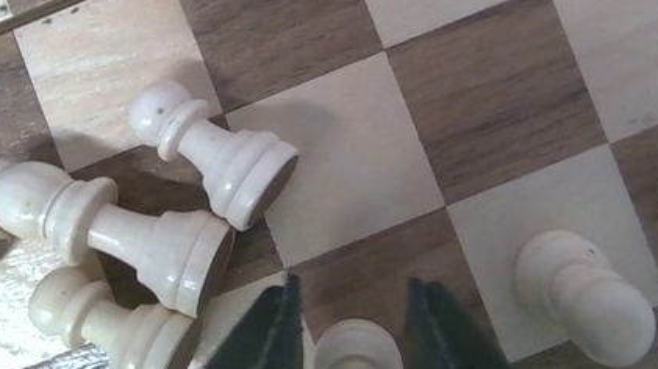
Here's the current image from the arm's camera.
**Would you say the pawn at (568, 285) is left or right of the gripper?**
Easy: right.

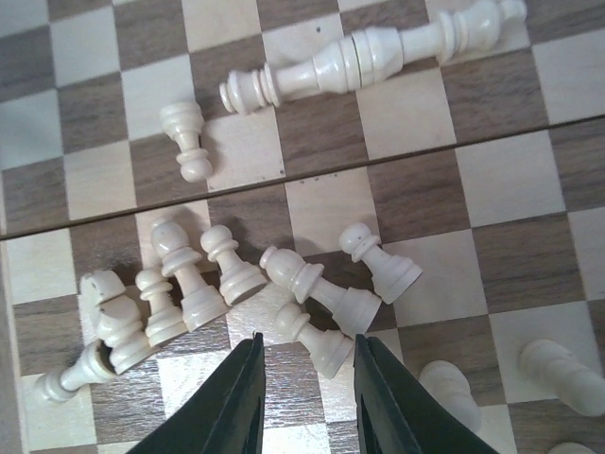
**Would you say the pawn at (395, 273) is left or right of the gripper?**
Easy: right.

